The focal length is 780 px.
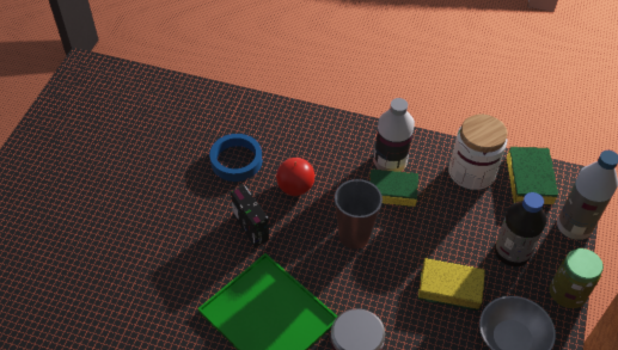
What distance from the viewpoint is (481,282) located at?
1.285 metres

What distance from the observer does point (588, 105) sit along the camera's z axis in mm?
2746

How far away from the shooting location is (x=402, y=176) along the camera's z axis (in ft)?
4.662

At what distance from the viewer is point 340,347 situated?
120.4cm

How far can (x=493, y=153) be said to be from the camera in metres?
1.360

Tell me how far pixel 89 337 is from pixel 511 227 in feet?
2.324

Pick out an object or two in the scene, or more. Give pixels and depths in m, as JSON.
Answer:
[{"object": "can", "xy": [358, 336], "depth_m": 1.214}, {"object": "bottle", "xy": [521, 231], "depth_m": 1.259}, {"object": "jar", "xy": [478, 152], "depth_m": 1.359}]

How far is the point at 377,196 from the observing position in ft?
4.271

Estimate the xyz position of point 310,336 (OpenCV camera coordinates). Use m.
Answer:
(0.002, 0.261, 1.248)

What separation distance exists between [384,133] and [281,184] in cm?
20.4

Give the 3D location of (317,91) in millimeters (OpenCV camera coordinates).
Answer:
(29, -297, 2774)

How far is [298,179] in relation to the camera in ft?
4.524

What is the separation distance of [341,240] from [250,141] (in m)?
0.271

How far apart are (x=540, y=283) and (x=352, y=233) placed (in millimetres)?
328

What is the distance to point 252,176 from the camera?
145.2 cm
